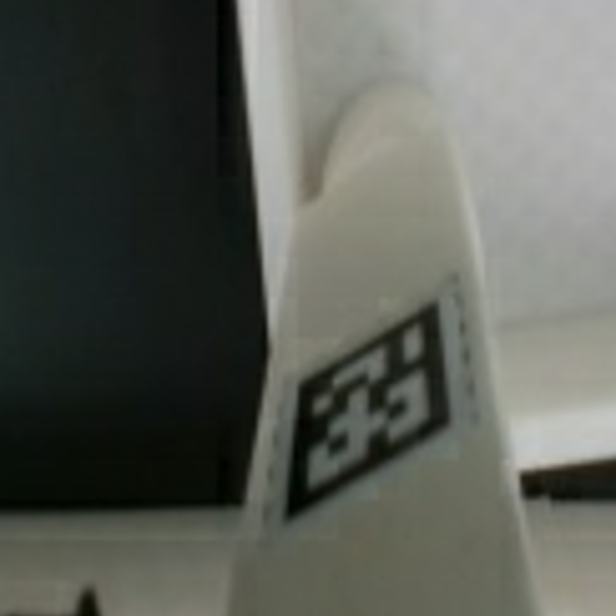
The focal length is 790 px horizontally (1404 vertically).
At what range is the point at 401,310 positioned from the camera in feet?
0.365

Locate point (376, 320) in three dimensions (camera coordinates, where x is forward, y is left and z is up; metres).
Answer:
(0.113, -0.010, -0.001)

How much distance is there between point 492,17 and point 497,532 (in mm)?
109

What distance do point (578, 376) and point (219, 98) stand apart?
87 mm

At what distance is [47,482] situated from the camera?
20.5 centimetres

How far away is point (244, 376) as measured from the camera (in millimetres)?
195

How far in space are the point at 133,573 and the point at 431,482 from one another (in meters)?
0.119

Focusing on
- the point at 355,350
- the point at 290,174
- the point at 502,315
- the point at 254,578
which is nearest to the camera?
the point at 254,578

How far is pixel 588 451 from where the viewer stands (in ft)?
0.524

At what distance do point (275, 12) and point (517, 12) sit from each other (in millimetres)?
55

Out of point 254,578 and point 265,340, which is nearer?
point 254,578

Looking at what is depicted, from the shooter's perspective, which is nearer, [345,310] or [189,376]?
[345,310]

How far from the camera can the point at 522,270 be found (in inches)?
7.22

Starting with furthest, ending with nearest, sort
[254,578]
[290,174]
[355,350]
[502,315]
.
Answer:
[502,315], [290,174], [355,350], [254,578]

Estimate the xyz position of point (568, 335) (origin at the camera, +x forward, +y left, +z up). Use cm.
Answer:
(18.0, -6.0, -0.4)

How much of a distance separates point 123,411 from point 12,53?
53mm

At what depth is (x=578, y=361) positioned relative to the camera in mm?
172

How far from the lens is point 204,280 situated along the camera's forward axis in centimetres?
19.1

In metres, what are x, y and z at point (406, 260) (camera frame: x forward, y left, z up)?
(0.120, -0.015, 0.004)

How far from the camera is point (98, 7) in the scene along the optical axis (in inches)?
7.03

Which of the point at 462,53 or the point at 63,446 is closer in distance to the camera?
the point at 462,53

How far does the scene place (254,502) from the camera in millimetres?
98
